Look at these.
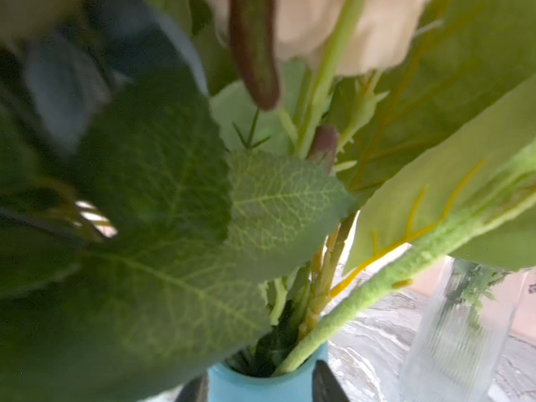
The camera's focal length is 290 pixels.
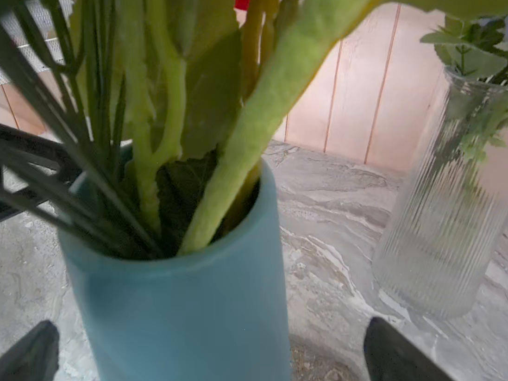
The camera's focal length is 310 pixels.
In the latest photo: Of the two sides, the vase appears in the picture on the right.
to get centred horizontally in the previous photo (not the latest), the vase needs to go left.
